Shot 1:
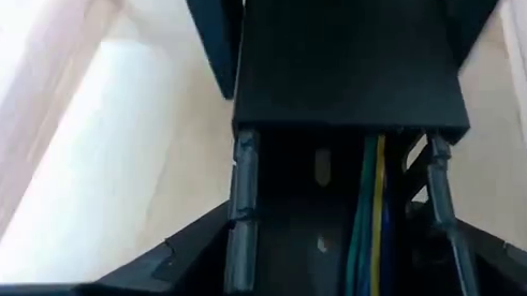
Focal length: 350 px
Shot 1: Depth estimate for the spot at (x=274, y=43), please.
~9.0 centimetres.
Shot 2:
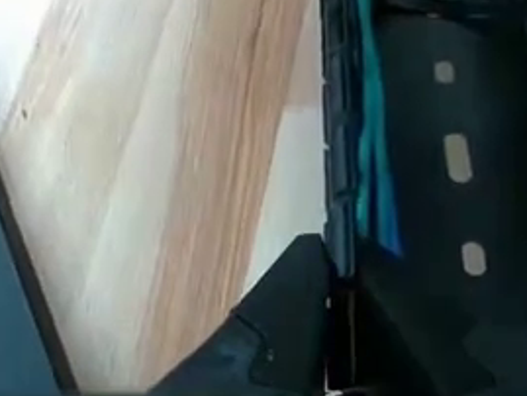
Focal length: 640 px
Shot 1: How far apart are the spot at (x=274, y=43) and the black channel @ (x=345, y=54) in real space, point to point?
~1.9 centimetres.
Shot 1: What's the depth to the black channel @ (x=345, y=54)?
~8.7 centimetres.
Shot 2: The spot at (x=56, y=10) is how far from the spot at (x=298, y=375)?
~20.1 centimetres.
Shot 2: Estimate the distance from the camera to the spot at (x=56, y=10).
~22.6 centimetres.
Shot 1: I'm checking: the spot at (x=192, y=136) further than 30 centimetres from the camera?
Nope.
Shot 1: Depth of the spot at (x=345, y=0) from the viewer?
~9.6 centimetres.
